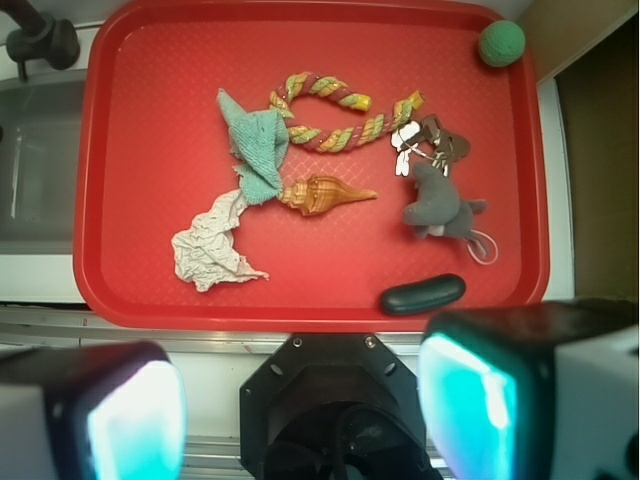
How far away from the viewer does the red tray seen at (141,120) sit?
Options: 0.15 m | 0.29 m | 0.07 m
0.29 m
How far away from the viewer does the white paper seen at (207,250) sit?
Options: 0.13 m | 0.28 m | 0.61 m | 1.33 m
0.28 m
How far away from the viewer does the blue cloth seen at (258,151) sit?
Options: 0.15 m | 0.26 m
0.26 m
